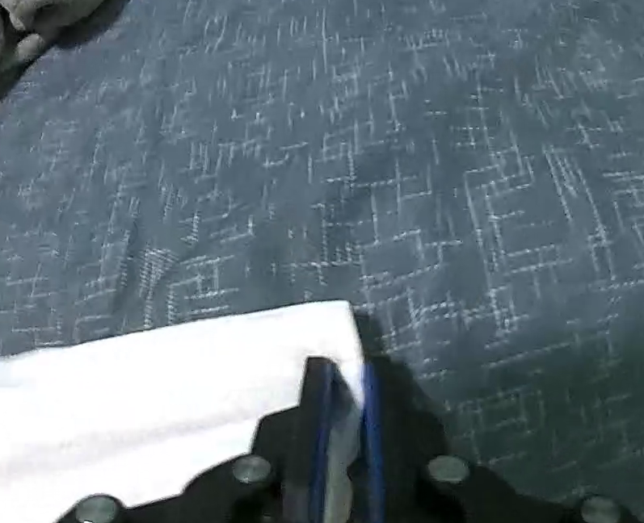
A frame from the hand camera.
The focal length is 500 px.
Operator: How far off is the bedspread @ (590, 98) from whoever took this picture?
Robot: About 15.6 cm
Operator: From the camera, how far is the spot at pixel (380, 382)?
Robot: About 11.3 cm
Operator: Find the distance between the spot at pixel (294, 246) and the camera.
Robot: About 15.1 cm
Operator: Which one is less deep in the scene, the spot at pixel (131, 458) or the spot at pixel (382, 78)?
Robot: The spot at pixel (131, 458)
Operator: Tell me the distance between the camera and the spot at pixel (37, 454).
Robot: About 13.1 cm
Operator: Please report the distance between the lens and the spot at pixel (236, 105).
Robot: About 18.9 cm
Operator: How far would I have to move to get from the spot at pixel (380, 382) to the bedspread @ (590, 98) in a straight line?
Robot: About 12.9 cm
